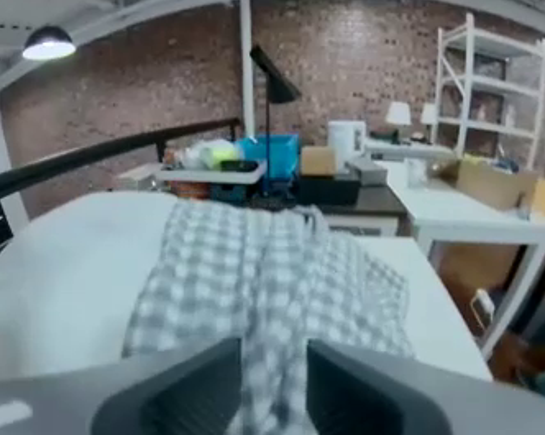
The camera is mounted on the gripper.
more remote of the point at (150, 63) and the point at (460, 350) = the point at (150, 63)
range to the point at (304, 97) = 2.675 m
the point at (130, 183) or the point at (417, 228) in front = the point at (417, 228)
the point at (404, 145) distance from viewpoint = 2.043 m
sensor-to-point at (327, 187) distance = 0.788 m
